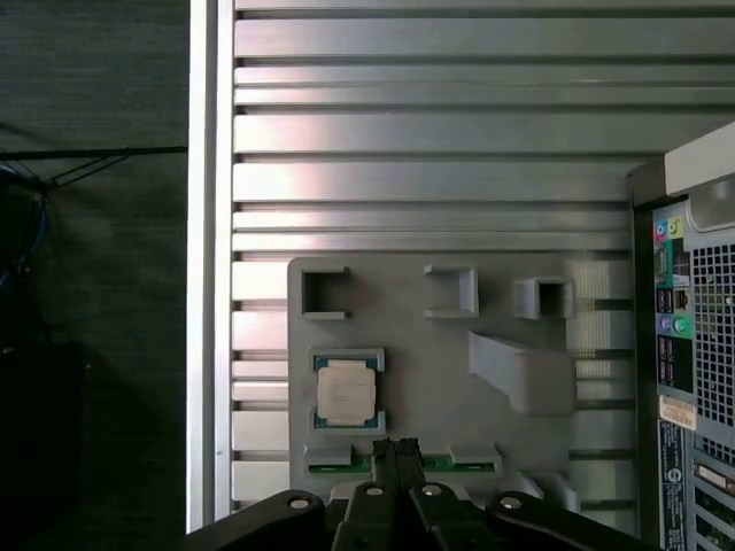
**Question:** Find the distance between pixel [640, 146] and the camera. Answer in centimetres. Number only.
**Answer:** 36.5

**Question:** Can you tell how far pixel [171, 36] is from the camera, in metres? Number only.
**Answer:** 1.251

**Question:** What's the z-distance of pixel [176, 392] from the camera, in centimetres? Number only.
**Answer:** 119.8

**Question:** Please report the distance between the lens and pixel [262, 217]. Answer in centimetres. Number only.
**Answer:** 36.9

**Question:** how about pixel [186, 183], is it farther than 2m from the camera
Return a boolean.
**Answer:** False

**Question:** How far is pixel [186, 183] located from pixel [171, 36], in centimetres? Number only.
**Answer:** 41.9

